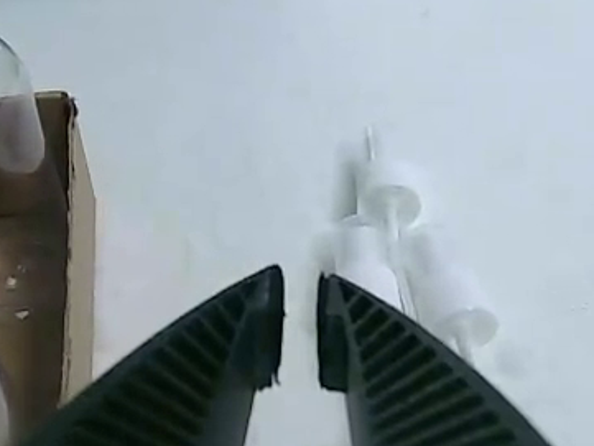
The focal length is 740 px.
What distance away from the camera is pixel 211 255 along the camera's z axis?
27.8cm

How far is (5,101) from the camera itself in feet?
0.66

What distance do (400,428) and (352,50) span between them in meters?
0.30

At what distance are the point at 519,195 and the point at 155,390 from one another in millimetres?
233

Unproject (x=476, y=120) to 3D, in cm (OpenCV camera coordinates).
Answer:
(8.3, -4.7, 33.8)

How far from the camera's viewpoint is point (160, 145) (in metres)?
0.32

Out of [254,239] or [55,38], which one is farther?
[55,38]

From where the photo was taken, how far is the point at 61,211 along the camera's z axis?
24.7cm

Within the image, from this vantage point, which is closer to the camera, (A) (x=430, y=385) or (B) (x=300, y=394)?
(A) (x=430, y=385)

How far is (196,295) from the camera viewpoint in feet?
0.87

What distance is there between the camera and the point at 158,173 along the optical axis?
30.9 cm

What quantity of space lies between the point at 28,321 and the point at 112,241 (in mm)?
43

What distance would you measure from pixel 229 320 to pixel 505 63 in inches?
11.42

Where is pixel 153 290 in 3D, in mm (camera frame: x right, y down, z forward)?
(-51, 24, 267)

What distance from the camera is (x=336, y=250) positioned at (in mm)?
274

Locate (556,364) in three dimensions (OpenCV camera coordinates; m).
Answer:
(0.087, 0.047, 0.249)

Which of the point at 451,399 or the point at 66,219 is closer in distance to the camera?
the point at 451,399

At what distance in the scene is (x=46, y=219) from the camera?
0.24 m

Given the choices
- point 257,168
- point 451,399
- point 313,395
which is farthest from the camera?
point 257,168

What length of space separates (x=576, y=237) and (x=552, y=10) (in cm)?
17.4

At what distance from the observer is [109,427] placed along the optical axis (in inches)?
3.79

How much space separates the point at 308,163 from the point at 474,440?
0.23 meters

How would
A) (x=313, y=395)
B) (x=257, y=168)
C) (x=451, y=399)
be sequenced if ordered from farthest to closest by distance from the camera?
(x=257, y=168) > (x=313, y=395) > (x=451, y=399)
